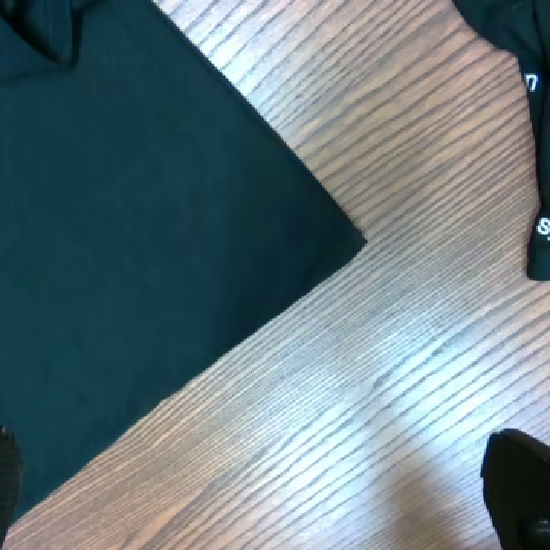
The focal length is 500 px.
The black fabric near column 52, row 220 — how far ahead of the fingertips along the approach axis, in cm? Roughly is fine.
23 cm or so.
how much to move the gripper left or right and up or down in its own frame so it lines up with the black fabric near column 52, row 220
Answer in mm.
The gripper should go 130 mm left and 31 mm down.
